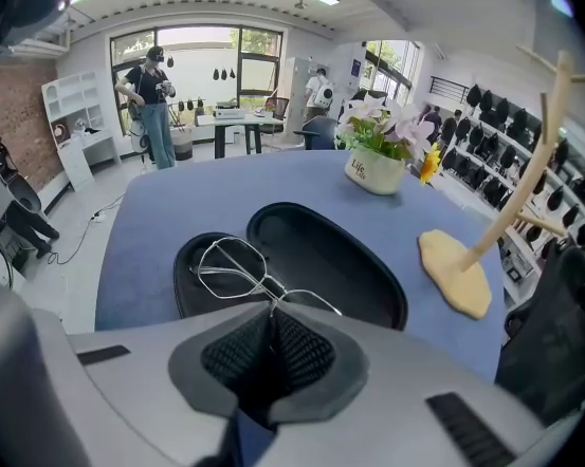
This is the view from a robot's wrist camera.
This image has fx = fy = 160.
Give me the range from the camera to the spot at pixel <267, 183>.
about 28.0 cm

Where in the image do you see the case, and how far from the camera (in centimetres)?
<336, 261>, 15.6 cm

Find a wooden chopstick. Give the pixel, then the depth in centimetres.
I don't see any wooden chopstick in this image.

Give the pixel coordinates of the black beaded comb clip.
I can't see the black beaded comb clip here.

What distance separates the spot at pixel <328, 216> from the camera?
about 23.7 cm

